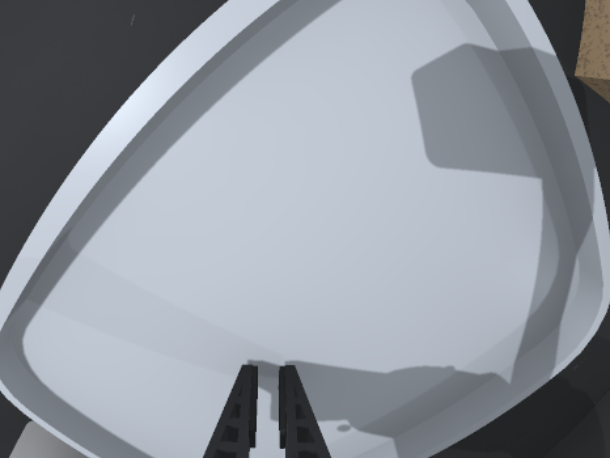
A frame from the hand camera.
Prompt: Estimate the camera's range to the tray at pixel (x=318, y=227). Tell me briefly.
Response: The tray at pixel (x=318, y=227) sits about 10.0 centimeters away.

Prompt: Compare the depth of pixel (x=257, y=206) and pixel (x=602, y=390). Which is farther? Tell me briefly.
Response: Farther: pixel (x=602, y=390)

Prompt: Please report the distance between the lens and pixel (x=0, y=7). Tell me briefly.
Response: 6.3 centimeters.

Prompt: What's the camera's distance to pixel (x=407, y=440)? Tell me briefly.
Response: 14.1 centimeters or so.

